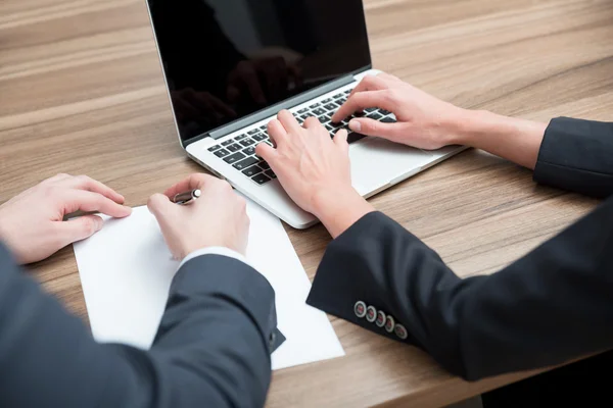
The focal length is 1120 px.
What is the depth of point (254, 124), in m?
1.430
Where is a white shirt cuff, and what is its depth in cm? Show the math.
Position in the image: (215, 252)
Opposite edges: (183, 258), (246, 258)
Size in pixels = 246 - 183 = 63 px
Actual size ~ 6.7 cm
Distance = focal length * actual size / size in pixels = 1120 * 6.7 / 63 = 119.1 cm
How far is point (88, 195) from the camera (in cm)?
129.7
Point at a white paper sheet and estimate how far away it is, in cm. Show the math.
Position in the image: (150, 271)
Opposite edges: (79, 267), (326, 316)
Size in pixels = sqrt((326 - 79)**2 + (316 - 267)**2) = 252 px
Actual size ~ 27.6 cm
Distance = focal length * actual size / size in pixels = 1120 * 27.6 / 252 = 122.7 cm
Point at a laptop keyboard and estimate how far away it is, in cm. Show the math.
Position in the image: (253, 137)
Opposite edges: (221, 159), (386, 110)
Size in pixels = sqrt((386 - 221)**2 + (159 - 110)**2) = 172 px
Actual size ~ 21.5 cm
Distance = focal length * actual size / size in pixels = 1120 * 21.5 / 172 = 140.0 cm
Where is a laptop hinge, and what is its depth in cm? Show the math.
Position in the image: (275, 109)
Opposite edges: (183, 146), (352, 77)
Size in pixels = sqrt((352 - 183)**2 + (146 - 77)**2) = 183 px
Actual size ~ 24.1 cm
Distance = focal length * actual size / size in pixels = 1120 * 24.1 / 183 = 147.5 cm
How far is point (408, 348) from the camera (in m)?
1.144
